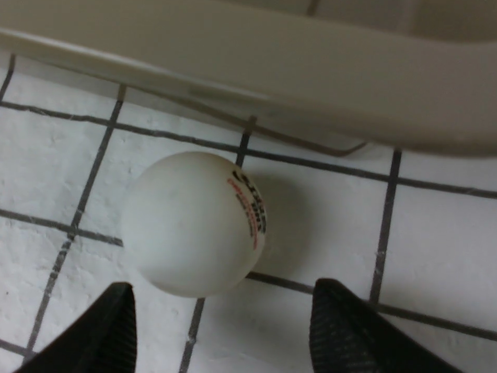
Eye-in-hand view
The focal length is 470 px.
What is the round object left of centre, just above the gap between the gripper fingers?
a white ball
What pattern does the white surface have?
a grid of dark lines
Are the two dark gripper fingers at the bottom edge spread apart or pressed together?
spread apart
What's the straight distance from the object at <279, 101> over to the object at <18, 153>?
13.3 cm.
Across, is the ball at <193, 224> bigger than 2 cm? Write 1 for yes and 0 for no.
1
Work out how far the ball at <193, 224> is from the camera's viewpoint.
11.4 cm.
